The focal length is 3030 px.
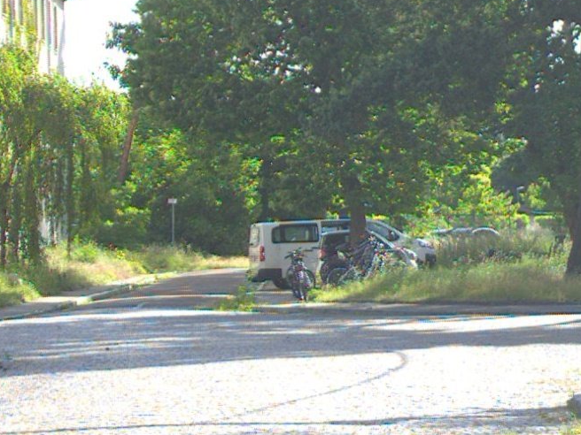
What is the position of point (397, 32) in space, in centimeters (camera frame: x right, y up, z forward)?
(253, 436, 7167)

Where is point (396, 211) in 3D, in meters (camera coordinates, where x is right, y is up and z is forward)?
(2.59, 0.15, 74.27)

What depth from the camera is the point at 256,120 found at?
7368 centimetres

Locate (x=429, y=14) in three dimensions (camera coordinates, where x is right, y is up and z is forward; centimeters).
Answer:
(286, 417, 6274)

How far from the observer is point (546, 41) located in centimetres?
6240

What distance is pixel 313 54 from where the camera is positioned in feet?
250

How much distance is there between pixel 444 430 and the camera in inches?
897

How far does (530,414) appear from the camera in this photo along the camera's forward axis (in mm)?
25191

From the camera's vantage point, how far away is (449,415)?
24515 mm

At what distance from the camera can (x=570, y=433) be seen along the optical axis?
22.5 meters

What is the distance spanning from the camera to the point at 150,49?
76.6m

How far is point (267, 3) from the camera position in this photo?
72411 mm
